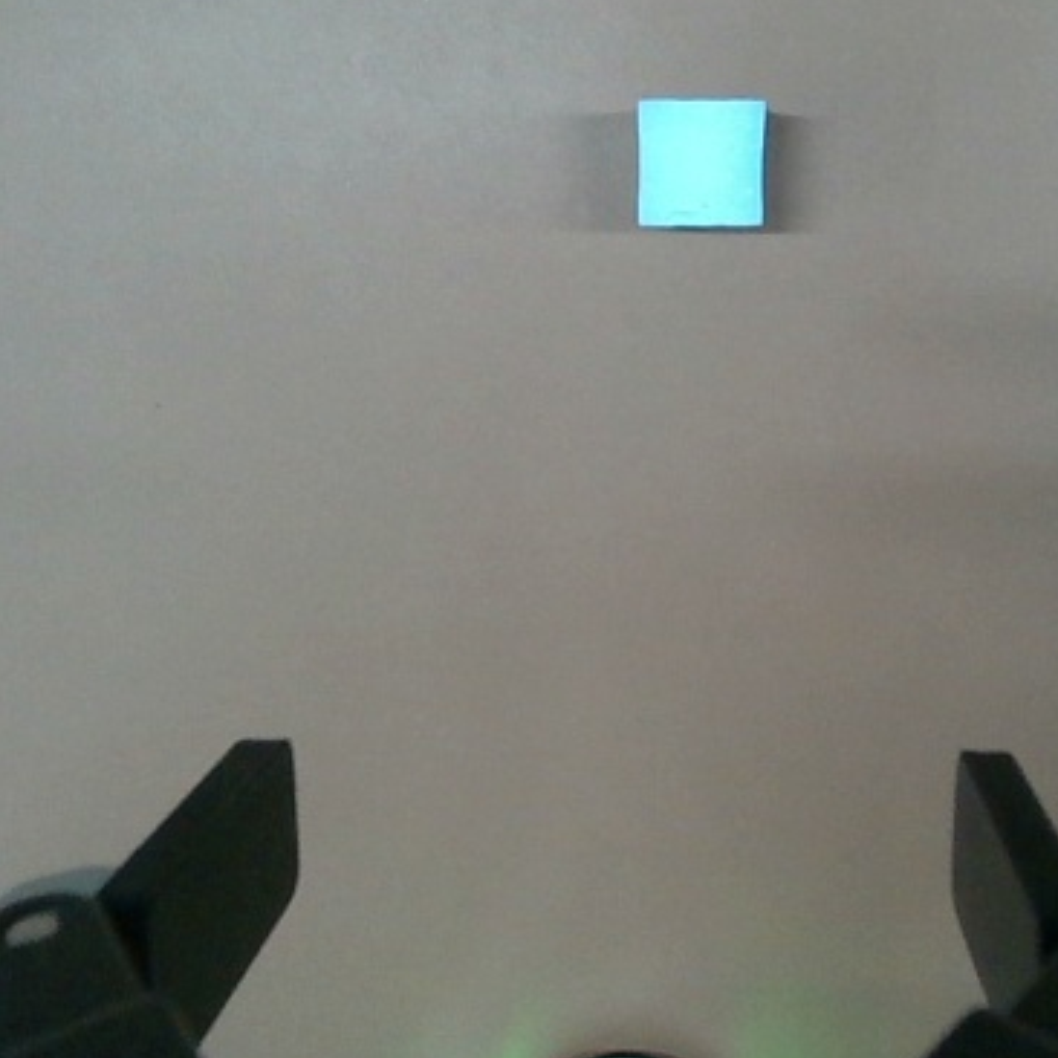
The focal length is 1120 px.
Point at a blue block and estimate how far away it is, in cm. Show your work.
Position in the image: (698, 145)
Edges: (702, 102), (702, 226)
Apparent size = 226 - 102 = 124 px
Actual size ~ 5.8 cm
Distance = focal length * actual size / apparent size = 1120 * 5.8 / 124 = 52.4 cm
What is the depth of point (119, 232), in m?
0.604
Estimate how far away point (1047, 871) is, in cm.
11.8
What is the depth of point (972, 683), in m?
0.635
